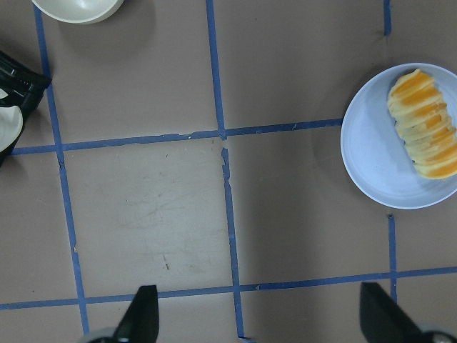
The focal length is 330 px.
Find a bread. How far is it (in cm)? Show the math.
Location: (425, 123)
Endpoints: (405, 75), (445, 178)
Size in the image = sqrt((445 - 405)^2 + (178 - 75)^2) = 110 px
Physical size: about 14.9 cm
Depth = focal length * physical size / size in the image = 330 * 14.9 / 110 = 44.7 cm
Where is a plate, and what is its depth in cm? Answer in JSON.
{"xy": [371, 154], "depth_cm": 47.9}
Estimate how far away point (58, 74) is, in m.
0.470
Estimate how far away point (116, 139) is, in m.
0.482
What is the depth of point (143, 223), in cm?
49.8
